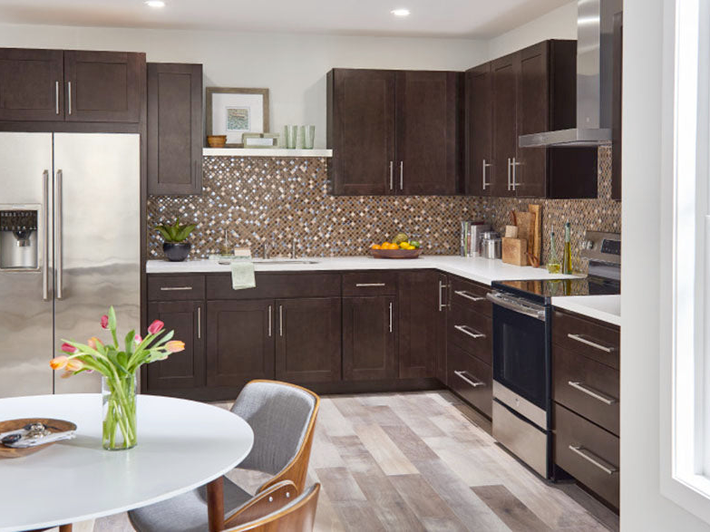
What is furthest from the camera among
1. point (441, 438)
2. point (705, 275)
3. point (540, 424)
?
point (441, 438)

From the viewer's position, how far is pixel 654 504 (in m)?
2.37

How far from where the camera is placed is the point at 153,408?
2.61 meters

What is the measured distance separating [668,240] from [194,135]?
13.0 ft

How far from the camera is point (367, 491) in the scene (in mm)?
3800

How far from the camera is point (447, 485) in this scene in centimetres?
387

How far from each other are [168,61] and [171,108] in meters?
0.52

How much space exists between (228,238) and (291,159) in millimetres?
736

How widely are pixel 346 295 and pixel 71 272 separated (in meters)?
1.76

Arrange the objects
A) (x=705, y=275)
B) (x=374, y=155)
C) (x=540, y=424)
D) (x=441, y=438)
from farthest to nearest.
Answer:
(x=374, y=155) → (x=441, y=438) → (x=540, y=424) → (x=705, y=275)

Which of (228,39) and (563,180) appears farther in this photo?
(228,39)

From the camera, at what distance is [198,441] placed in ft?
7.41

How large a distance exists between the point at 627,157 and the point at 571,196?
235 cm

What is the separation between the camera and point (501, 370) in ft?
14.5

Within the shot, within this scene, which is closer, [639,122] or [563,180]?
[639,122]

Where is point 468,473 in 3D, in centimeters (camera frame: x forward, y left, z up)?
(403, -54, -99)

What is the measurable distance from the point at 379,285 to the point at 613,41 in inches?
89.5

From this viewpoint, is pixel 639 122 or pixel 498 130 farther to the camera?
pixel 498 130

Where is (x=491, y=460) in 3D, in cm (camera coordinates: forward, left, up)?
(423, -69, -98)

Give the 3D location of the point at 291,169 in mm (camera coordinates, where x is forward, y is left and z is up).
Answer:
(6108, 462, 700)

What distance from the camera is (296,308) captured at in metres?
5.52

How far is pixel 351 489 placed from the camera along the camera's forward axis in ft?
12.5

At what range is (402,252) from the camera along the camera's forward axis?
19.6 feet
